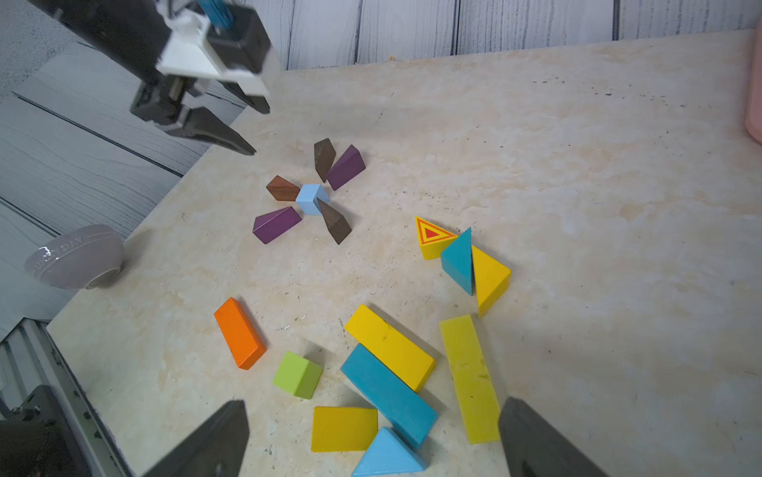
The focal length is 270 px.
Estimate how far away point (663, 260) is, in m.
0.218
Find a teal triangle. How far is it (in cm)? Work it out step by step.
Location: (458, 264)
Edge pixels: (441, 263), (472, 261)
Span in the image = √((472 - 441)² + (263 - 261)²) = 31 px
Physical span ≈ 2.8 cm
Depth = focal length × physical span / span in the image = 270 × 2.8 / 31 = 24.4 cm
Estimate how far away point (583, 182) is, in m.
0.273
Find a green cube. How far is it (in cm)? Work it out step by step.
Location: (297, 374)
Edge pixels: (278, 367), (317, 384)
Span in the image = √((317 - 278)² + (384 - 367)²) = 43 px
Physical span ≈ 3.9 cm
Depth = focal length × physical span / span in the image = 270 × 3.9 / 43 = 24.5 cm
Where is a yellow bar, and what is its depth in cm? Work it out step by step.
Location: (390, 347)
Edge pixels: (351, 318), (427, 377)
Span in the image = √((427 - 351)² + (377 - 318)²) = 96 px
Physical span ≈ 8.8 cm
Depth = focal length × physical span / span in the image = 270 × 8.8 / 96 = 24.8 cm
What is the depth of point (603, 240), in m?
0.240
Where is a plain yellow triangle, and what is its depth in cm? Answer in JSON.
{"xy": [491, 277], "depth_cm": 22.9}
